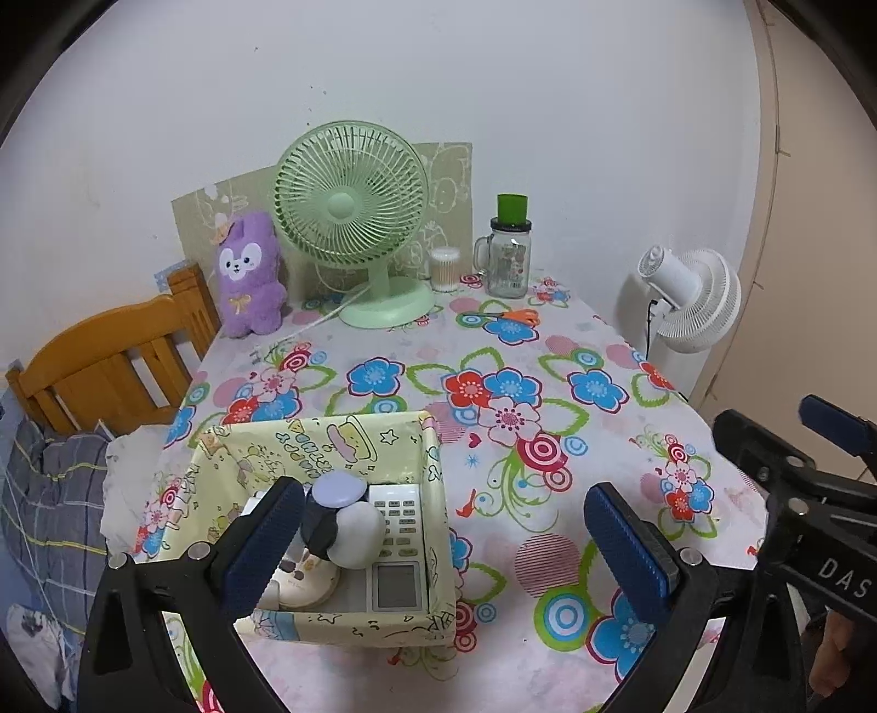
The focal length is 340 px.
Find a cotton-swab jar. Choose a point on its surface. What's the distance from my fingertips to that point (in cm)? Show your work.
Where the fingertips would meet: pixel (441, 471), depth ≈ 13.1 cm
Cotton-swab jar: pixel (443, 258), depth ≈ 58.9 cm
Forward = object depth - fingertip depth = 58.9 - 13.1 = 45.8 cm
Right of the fingertips ≈ 0.2 cm
Down from the fingertips ≈ -26.3 cm
Straight-line distance = sqrt(forward^2 + right^2 + down^2) = sqrt(45.8^2 + 0.2^2 + (-26.3)^2) = 52.8 cm
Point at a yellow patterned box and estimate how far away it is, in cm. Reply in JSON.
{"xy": [235, 461], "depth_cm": 25.6}
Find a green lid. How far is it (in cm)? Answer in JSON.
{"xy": [510, 204], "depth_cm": 49.4}
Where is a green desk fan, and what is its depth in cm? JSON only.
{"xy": [351, 191], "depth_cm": 35.2}
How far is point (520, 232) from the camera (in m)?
0.516
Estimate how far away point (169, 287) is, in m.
0.483
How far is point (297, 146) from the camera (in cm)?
31.6
